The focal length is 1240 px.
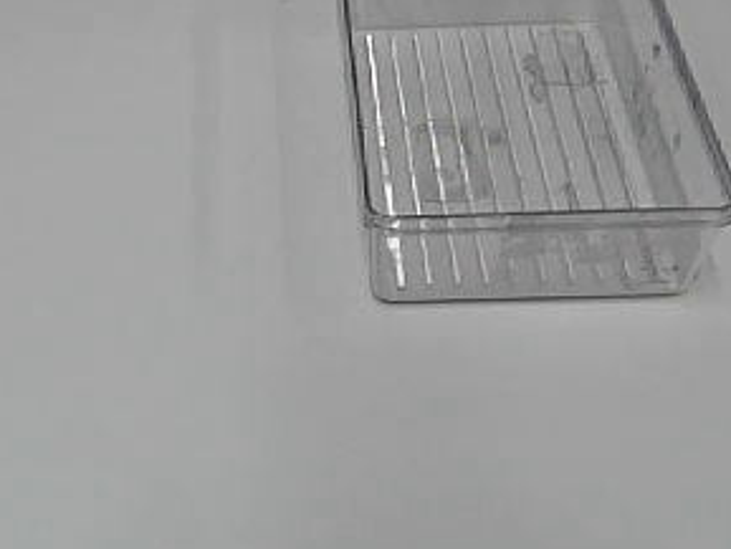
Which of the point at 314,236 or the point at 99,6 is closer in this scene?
the point at 314,236

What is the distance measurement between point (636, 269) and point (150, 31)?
0.254 m

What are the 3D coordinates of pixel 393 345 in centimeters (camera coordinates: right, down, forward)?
(1.0, 2.6, 46.5)

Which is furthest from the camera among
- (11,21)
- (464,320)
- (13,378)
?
(11,21)

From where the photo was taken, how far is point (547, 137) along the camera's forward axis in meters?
0.551

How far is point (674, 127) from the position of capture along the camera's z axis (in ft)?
1.704

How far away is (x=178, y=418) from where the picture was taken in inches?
17.11

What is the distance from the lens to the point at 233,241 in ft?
1.628

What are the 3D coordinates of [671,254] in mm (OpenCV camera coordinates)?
(112, -7, 477)

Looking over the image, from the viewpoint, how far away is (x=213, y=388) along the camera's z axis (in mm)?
445

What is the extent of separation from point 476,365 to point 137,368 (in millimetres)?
124

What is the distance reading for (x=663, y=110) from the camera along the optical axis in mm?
528

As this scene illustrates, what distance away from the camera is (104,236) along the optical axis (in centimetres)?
49.4

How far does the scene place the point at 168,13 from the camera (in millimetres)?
597

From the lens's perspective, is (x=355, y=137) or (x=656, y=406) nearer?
(x=656, y=406)

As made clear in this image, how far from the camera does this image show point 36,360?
17.66 inches

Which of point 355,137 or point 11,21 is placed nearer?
point 355,137

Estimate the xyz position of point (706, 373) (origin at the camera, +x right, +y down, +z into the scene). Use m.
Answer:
(0.123, 0.036, 0.466)

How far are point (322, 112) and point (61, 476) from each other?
21.5 cm

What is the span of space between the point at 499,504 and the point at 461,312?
8.7cm

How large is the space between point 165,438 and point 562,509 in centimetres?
13.7

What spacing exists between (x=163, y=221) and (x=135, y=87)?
0.088 metres

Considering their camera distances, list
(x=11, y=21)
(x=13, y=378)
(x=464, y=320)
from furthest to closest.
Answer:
(x=11, y=21) → (x=464, y=320) → (x=13, y=378)
